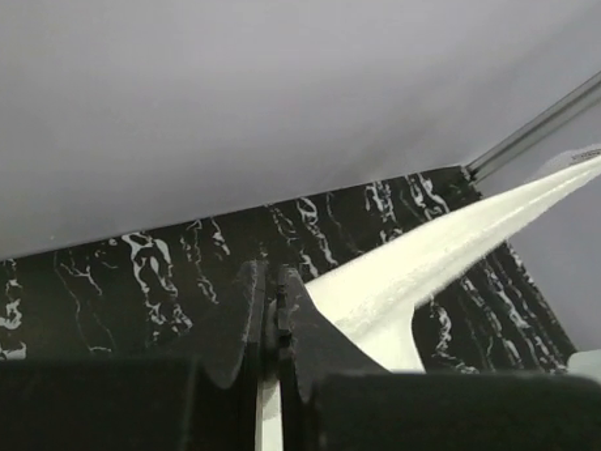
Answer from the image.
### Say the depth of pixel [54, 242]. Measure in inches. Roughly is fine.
16

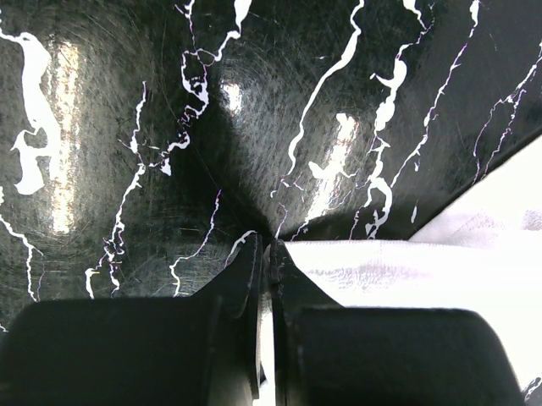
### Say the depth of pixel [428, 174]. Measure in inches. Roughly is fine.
6

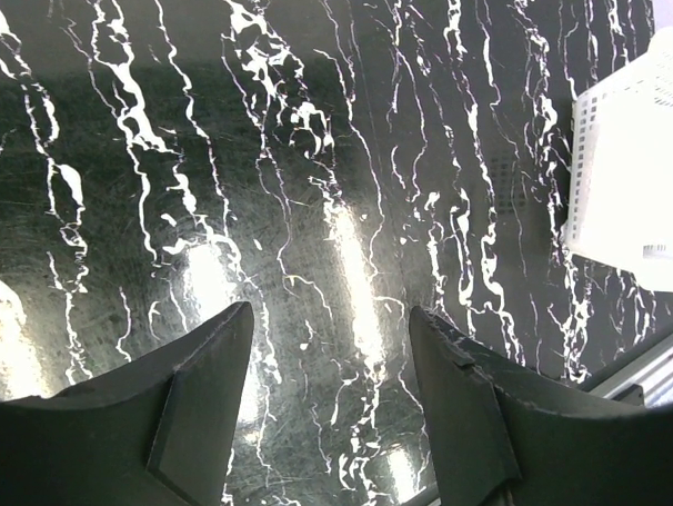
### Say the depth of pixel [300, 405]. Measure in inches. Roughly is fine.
14

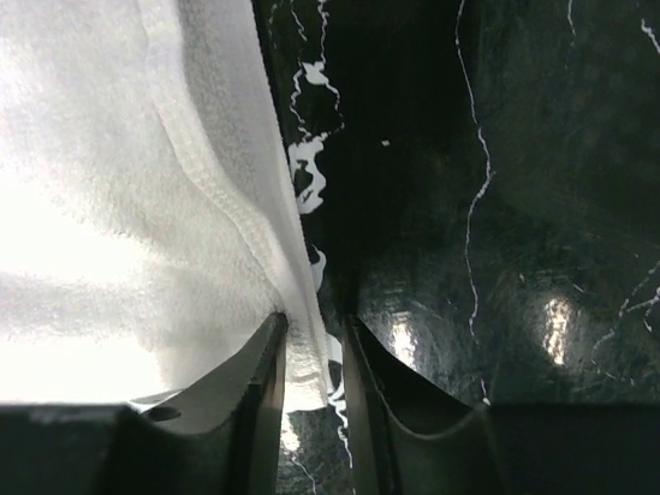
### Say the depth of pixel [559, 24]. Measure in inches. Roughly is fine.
4

